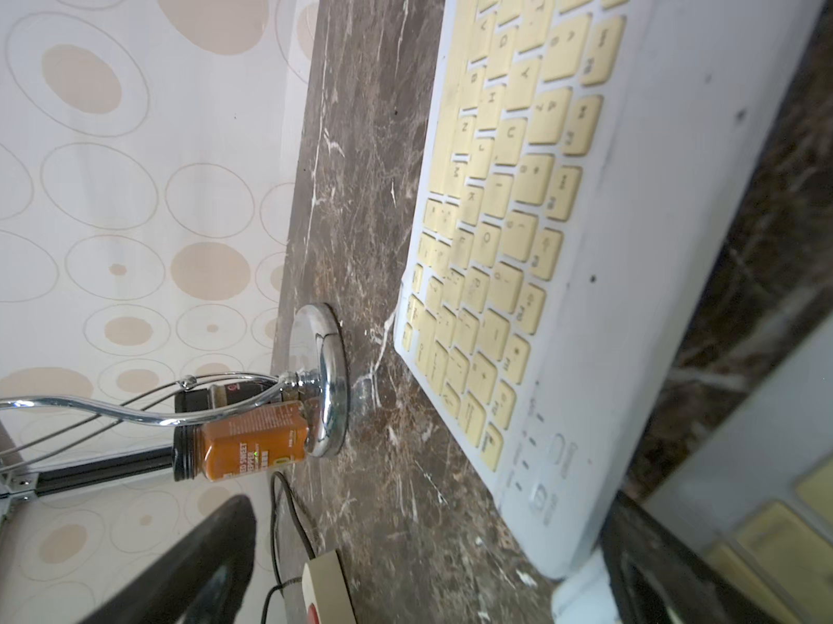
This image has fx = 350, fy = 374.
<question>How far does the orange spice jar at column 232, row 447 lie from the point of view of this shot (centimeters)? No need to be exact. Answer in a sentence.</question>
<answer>The orange spice jar at column 232, row 447 appears at a camera distance of 30 cm.</answer>
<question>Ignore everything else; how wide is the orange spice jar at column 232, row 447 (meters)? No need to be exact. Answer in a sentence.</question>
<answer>The width across the orange spice jar at column 232, row 447 works out to 0.05 m.</answer>
